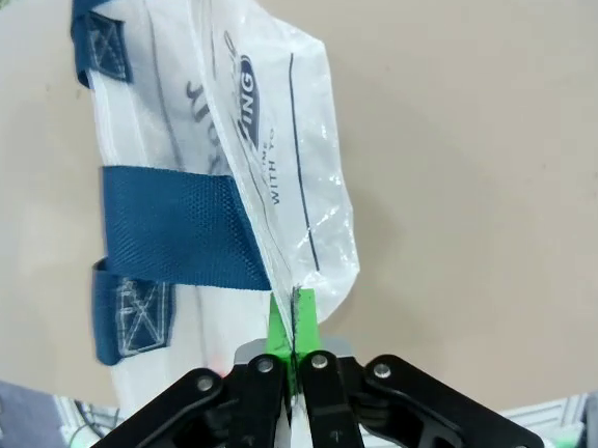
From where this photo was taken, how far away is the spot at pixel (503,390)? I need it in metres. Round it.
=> 0.38 m.
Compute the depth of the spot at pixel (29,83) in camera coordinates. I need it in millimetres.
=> 421 mm.
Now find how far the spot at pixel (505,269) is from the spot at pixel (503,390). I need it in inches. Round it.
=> 6 in.
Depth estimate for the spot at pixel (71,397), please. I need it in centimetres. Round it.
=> 46 cm.
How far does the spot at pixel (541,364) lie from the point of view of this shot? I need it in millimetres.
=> 372 mm.
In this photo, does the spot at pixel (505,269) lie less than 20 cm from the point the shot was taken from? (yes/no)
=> No.
